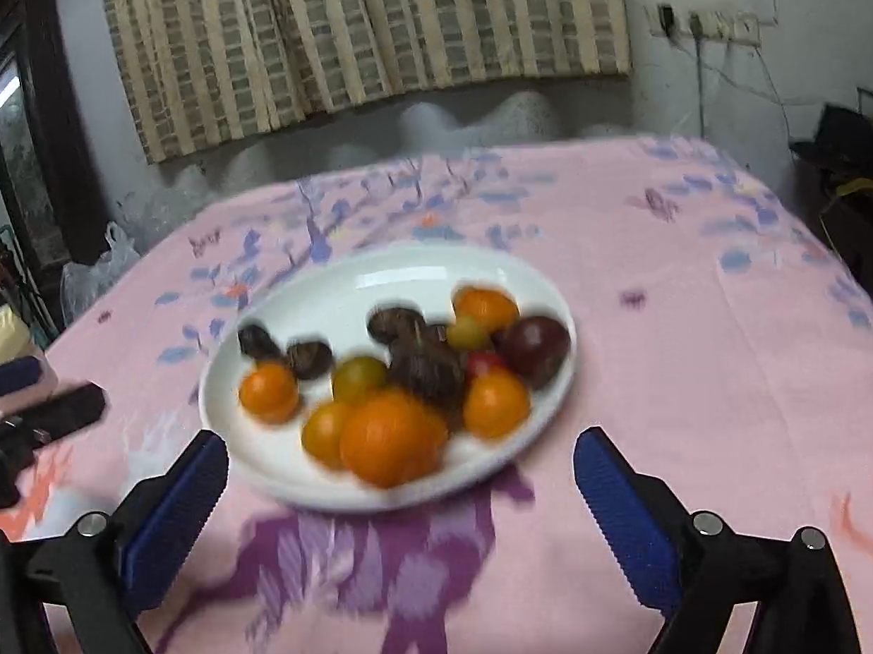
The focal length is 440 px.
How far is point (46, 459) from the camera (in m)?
0.286
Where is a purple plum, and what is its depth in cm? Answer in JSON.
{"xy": [536, 348], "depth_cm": 22.2}
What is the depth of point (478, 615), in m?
0.155
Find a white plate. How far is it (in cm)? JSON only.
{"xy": [329, 290], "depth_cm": 38.2}
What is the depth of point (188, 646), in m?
0.155
